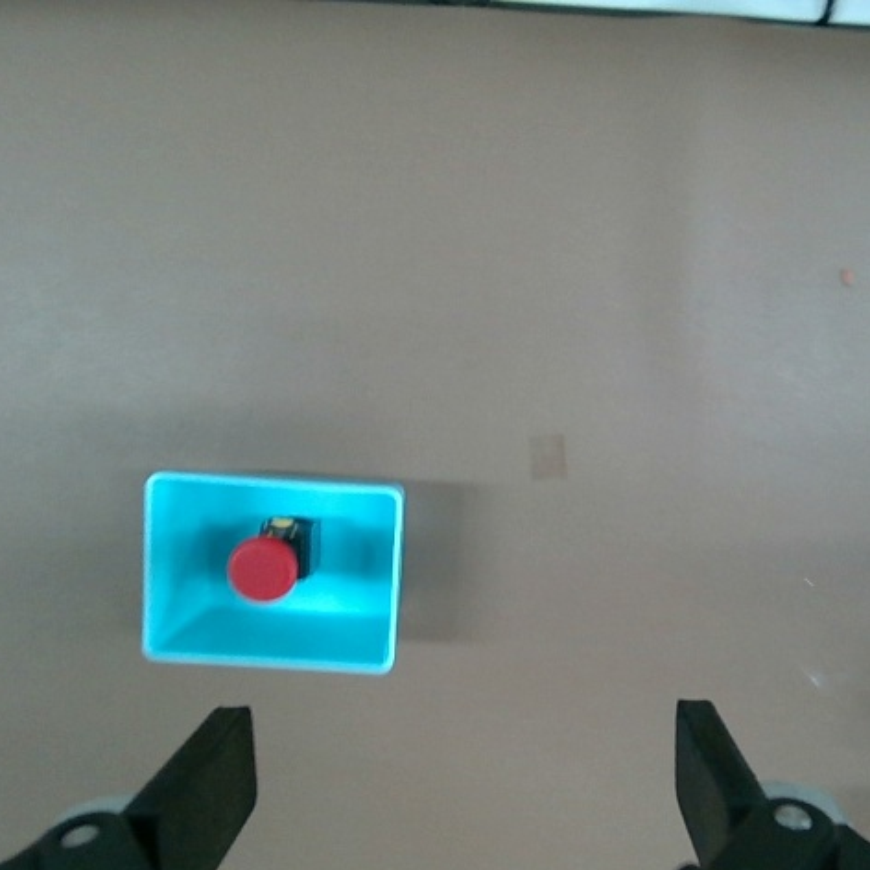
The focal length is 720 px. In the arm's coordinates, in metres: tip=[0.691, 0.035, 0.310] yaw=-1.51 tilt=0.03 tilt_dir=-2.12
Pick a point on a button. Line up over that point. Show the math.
Button: at (260, 568)
Spot straight below the gripper: (488, 495)
Gap right in the picture ≈ -0.126 m
Gap up in the picture ≈ -0.025 m
Picture right, in the arm's axes = (cos(yaw), sin(yaw)) = (cos(-1.51), sin(-1.51)) = (0.061, -0.998)
Picture up, in the arm's axes = (-sin(yaw), cos(yaw)) = (0.998, 0.061)
Move = gap right × picture right + gap up × picture up = -0.126 × (0.061, -0.998) + (-0.025) × (0.998, 0.061) = (-0.033, 0.124) m
Target = tip + move = (0.691, 0.035) + (-0.033, 0.124) = (0.658, 0.159) m
Length of the move = √((-0.033)² + 0.124²) = 0.128 m
Lined up before the move (within 0.02 m)? 0.128 ≥ 0.02, so no
